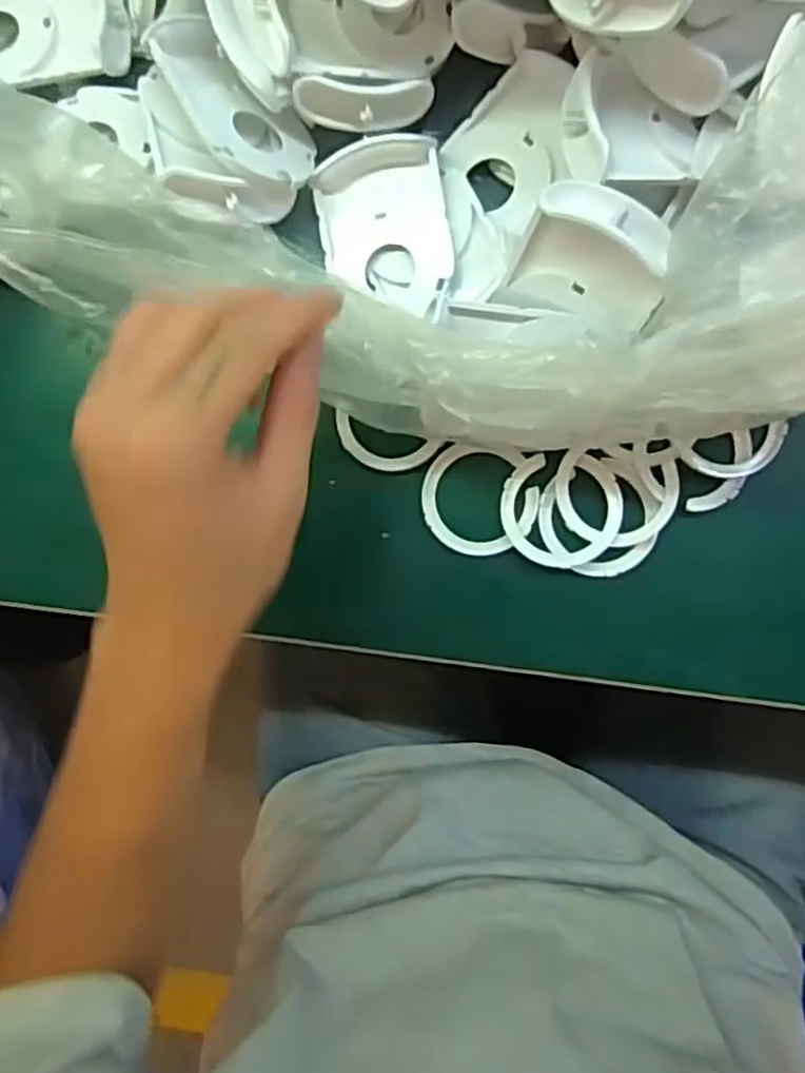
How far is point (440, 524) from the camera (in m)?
0.33
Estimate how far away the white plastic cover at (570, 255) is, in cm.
28.8
